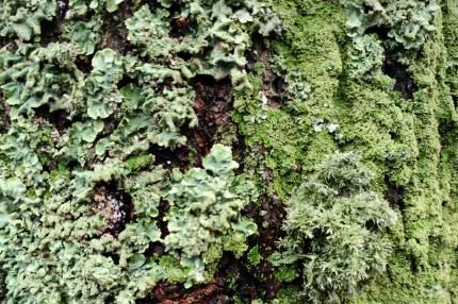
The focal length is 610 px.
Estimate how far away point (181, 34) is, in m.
0.214
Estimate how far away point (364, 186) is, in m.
0.227
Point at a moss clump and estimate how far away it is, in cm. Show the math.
Pixel: (336, 229)
Endpoints: (326, 301), (346, 153)
Span in pixels = √((346 − 326)² + (301 − 153)²) = 149 px
Actual span ≈ 5.3 cm
Depth = focal length × actual span ÷ span in pixels = 610 × 5.3 ÷ 149 = 21.7 cm
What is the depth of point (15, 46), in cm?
22.1
